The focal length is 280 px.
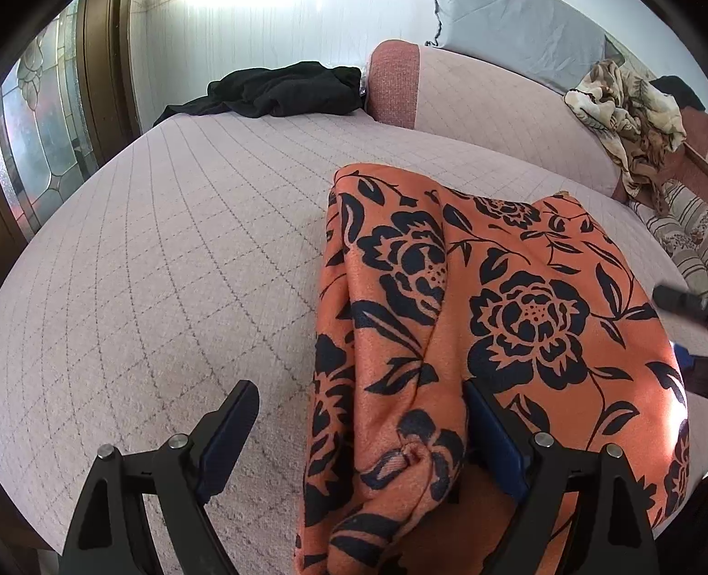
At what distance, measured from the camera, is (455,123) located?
0.518 metres

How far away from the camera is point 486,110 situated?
1.608 ft

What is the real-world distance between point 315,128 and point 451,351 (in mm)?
447

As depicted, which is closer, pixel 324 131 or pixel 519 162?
pixel 324 131

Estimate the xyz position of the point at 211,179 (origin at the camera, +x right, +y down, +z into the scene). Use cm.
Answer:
(-16.9, -13.1, 28.7)

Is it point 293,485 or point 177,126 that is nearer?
point 293,485

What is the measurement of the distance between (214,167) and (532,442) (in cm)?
39.9

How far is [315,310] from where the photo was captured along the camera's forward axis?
168 millimetres

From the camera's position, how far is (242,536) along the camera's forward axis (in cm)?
7.9

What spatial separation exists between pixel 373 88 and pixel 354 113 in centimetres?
8.8

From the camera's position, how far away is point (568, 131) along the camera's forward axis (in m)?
0.475

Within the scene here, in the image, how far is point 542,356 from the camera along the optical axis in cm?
10.9

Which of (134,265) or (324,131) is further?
(324,131)

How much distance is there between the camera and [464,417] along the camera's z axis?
0.268ft

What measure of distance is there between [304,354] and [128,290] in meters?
0.150

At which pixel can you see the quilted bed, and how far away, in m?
(174, 267), 0.184 m

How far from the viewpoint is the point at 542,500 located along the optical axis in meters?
0.041

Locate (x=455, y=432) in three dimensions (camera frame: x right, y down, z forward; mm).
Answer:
(31, 44, 74)
